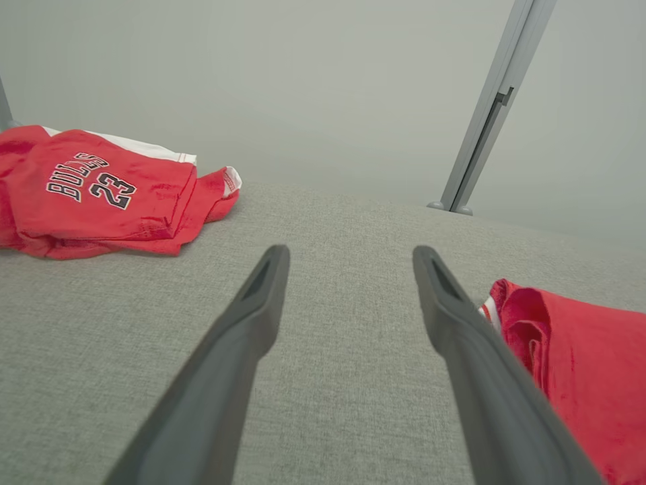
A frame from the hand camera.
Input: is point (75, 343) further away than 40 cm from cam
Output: no
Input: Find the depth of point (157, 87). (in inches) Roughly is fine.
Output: Somewhere near 27 in.
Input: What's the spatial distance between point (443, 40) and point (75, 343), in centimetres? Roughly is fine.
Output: Straight line: 65 cm.
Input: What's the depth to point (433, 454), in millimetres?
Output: Depth: 178 mm.
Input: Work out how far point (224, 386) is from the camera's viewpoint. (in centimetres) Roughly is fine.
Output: Approximately 7 cm.
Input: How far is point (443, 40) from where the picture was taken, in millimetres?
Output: Close to 547 mm.
